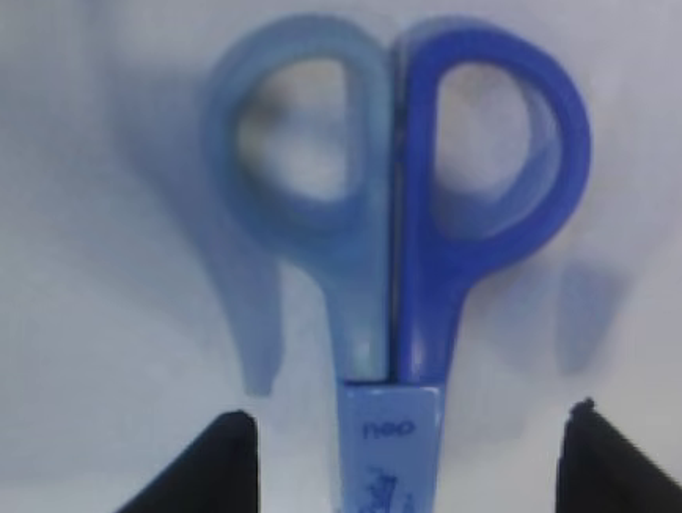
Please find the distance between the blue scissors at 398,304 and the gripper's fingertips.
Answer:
2.6 centimeters
